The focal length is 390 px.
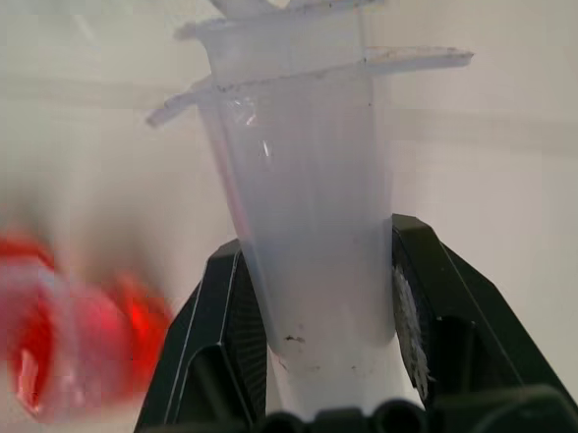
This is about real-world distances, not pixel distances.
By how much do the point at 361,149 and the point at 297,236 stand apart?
2.0cm

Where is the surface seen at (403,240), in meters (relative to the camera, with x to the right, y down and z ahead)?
(0.022, 0.005, 0.074)

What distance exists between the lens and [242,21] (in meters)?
0.07

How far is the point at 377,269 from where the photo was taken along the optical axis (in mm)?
78

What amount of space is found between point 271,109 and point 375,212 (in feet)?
0.09

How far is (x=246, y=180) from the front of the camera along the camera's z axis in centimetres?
7.2

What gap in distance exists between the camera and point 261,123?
68 millimetres

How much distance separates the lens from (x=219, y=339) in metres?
0.06

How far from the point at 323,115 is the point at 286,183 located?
0.53 inches

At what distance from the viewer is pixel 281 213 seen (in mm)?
72

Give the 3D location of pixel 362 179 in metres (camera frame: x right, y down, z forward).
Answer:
(0.013, -0.007, 0.070)

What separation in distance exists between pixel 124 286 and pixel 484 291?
0.20 m

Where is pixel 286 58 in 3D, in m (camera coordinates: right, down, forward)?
(0.000, -0.027, 0.066)

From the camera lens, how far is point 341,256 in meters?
0.07

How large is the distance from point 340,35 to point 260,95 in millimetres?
17

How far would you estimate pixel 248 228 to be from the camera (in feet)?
0.25

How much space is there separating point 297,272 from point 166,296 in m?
0.15

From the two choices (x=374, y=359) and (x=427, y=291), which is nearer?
(x=427, y=291)

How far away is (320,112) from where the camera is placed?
0.07 m
